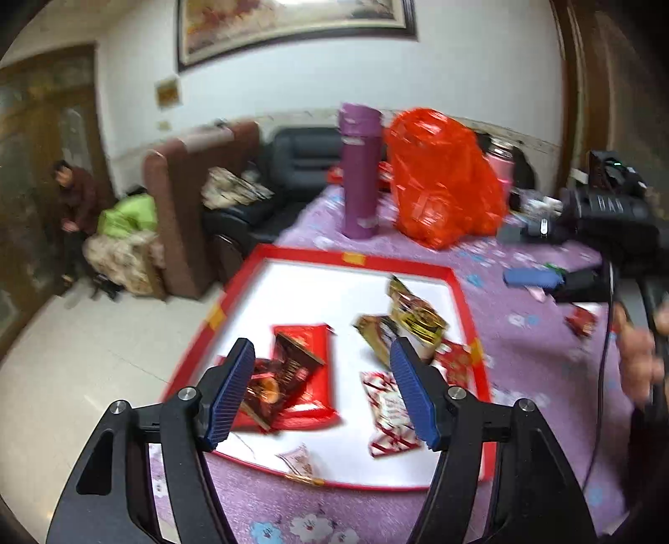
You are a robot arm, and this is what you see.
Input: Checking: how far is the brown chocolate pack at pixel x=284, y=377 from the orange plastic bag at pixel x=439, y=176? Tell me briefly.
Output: Roughly 15.1 inches.
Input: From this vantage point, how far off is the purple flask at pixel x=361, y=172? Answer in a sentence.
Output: The purple flask at pixel x=361, y=172 sits about 14.3 inches away.
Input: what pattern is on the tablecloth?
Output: The tablecloth has a floral pattern.
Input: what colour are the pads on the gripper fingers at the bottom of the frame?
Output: The gripper finger pads are blue.
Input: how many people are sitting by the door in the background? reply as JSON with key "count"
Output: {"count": 1}
